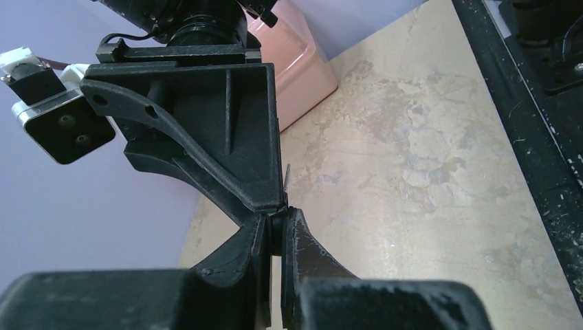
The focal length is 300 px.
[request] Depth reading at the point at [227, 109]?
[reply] 14.6 centimetres.
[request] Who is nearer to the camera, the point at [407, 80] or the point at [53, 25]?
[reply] The point at [407, 80].
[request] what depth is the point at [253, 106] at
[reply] 15.2 centimetres.
